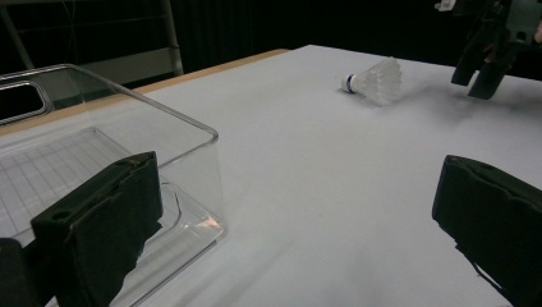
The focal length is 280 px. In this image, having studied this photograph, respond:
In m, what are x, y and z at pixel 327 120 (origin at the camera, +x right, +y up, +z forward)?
(0.071, 0.041, 0.346)

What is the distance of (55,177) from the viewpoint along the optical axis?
0.252 meters

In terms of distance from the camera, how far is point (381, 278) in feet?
0.551

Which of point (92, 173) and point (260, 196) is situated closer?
point (260, 196)

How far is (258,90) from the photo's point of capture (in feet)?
1.443

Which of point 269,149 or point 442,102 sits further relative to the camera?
point 442,102

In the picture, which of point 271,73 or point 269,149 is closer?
point 269,149

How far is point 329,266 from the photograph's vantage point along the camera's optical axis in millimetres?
174

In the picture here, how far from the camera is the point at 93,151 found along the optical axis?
0.289 meters

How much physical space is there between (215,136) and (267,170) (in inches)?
4.38

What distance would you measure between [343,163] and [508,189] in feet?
0.673

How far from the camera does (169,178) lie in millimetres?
138

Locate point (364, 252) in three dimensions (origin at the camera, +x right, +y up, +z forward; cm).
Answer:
(6.2, -6.6, 18.4)

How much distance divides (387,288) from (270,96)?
0.310m

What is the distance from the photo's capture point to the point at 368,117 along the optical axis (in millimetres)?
354

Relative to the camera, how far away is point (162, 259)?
0.537 ft

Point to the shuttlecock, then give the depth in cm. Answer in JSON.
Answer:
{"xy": [376, 79], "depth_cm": 37.9}

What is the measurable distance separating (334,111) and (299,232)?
8.45 inches
